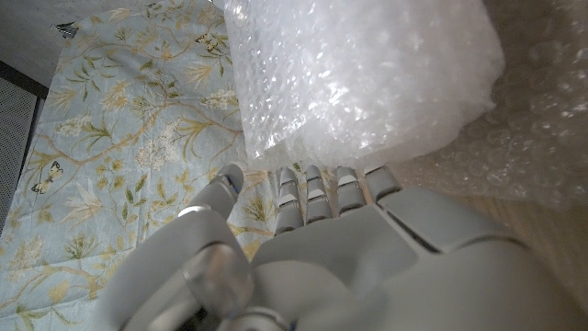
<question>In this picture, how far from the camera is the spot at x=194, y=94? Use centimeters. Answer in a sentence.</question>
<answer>From the viewpoint of this photo, the spot at x=194, y=94 is 62.4 cm away.</answer>
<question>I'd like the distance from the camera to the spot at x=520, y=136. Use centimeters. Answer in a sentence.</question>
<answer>The spot at x=520, y=136 sits 12.4 cm from the camera.</answer>
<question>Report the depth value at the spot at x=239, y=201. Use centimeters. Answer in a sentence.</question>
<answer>The spot at x=239, y=201 appears at a camera distance of 48.2 cm.</answer>
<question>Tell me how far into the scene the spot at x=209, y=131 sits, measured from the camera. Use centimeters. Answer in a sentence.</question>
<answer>The camera's distance to the spot at x=209, y=131 comes out to 56.4 cm.</answer>
